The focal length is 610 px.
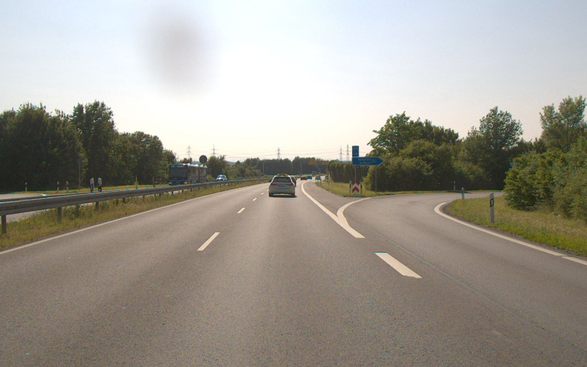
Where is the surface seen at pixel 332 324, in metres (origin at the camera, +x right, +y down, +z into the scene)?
(0.40, 1.39, 6.34)

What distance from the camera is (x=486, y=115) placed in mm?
77438

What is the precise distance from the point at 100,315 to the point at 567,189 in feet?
82.8

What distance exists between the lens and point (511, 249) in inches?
531

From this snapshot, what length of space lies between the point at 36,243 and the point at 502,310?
997 centimetres

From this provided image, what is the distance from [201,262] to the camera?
34.9 ft

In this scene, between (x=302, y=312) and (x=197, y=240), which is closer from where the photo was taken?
(x=302, y=312)

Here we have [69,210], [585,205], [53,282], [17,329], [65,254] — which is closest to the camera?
[17,329]

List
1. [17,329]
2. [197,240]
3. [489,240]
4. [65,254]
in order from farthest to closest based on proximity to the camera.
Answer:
[489,240], [197,240], [65,254], [17,329]

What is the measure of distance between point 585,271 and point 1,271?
9.51 m

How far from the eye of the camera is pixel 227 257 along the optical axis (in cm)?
1143

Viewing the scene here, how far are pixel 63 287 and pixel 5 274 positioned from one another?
1734 mm

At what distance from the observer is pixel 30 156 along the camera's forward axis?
74.5m

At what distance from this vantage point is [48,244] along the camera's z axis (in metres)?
13.0

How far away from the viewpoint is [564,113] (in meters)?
79.7

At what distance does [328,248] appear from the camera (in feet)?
42.6

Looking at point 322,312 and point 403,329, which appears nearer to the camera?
point 403,329

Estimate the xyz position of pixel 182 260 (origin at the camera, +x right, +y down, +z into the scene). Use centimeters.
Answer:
(-197, 131, 1089)

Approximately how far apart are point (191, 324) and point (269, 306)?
1150 millimetres

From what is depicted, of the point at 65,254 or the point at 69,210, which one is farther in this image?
the point at 69,210

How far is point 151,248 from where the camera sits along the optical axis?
12.6 metres

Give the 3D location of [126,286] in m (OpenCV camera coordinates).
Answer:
(-2.29, 1.35, 8.38)

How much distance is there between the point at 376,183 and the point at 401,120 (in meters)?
13.7
